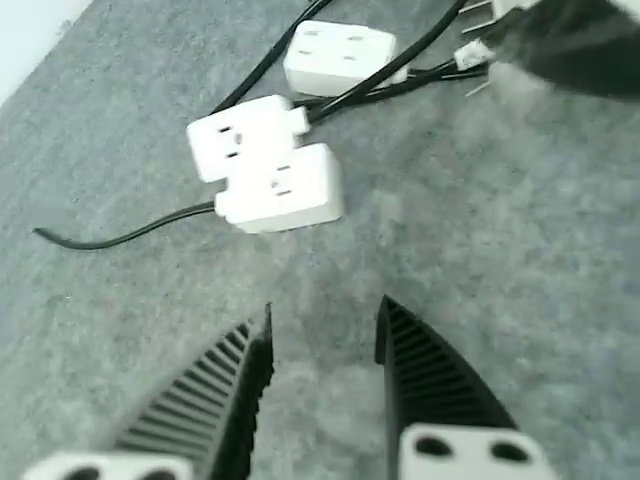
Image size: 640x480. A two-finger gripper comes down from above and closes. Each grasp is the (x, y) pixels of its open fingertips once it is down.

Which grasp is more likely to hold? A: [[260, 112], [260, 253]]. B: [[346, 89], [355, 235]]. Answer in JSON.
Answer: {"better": "A", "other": "blocked"}

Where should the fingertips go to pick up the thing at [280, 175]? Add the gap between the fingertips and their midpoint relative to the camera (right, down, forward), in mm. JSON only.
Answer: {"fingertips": [[207, 231], [338, 118]], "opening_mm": 83, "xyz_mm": [-22, -31, 217]}

